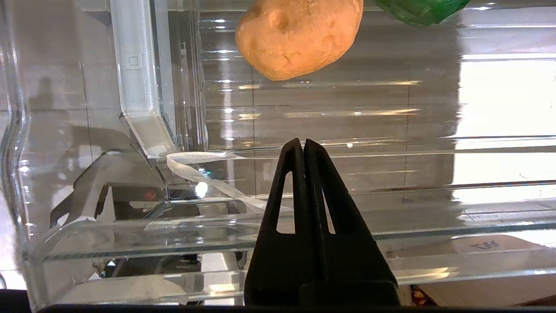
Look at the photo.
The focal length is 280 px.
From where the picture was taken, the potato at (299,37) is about 7.0 inches away.
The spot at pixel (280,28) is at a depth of 7.0 inches.
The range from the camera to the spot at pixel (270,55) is 7.2 inches.
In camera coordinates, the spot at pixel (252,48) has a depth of 7.2 inches.
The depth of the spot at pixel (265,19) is 6.9 inches.
